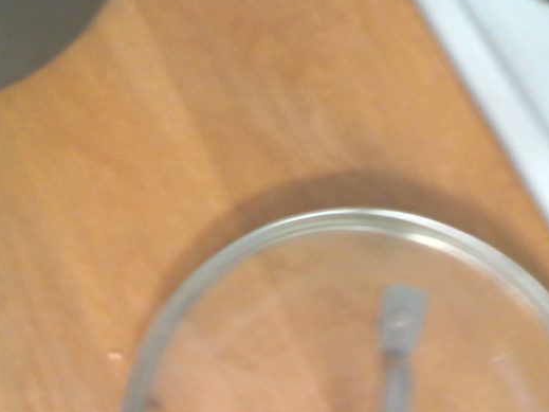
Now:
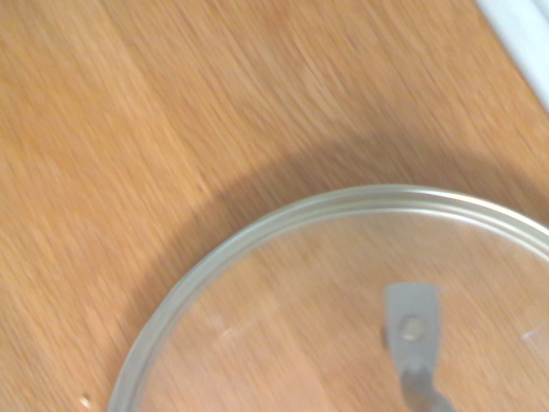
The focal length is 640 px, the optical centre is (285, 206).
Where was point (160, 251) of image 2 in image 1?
[188, 244]
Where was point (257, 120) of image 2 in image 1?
[273, 149]
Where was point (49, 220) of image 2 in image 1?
[103, 213]
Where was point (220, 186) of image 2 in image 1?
[239, 198]
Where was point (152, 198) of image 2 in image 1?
[185, 202]
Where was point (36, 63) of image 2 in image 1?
[108, 93]
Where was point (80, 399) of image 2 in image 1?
[113, 353]
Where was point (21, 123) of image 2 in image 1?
[91, 137]
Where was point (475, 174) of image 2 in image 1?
[444, 205]
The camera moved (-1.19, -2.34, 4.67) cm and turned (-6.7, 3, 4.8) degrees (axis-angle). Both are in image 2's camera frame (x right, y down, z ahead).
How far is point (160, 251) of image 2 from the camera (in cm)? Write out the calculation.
Match in image 1: (188, 244)
Lens distortion: small
With the camera's turn undone = (188, 244) rotated by (6.7, -3, -4.8) degrees = (154, 179)
Shift in y = 179 - 251 = -72 px
Pixels from centre = 179 - 206 = -27 px
Depth = (focal length · move down - pixels from centre · move ahead) / shift = (640 · (-2.34) - (-27) · 4.67) / (-72) = (-1497.6 - (-126.09)) / (-72) = -1371.51 / (-72) = 19.0 cm
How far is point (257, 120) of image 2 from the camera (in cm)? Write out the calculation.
Match in image 1: (273, 149)
Lens distortion: small
With the camera's turn undone = (273, 149) rotated by (6.7, -3, -4.8) degrees = (231, 75)
Shift in y = 75 - 120 = -45 px
Pixels from centre = 75 - 206 = -131 px
Depth = (focal length · move down - pixels from centre · move ahead) / shift = (640 · (-2.34) - (-131) · 4.67) / (-45) = (-1497.6 - (-611.77)) / (-45) = -885.83 / (-45) = 19.7 cm
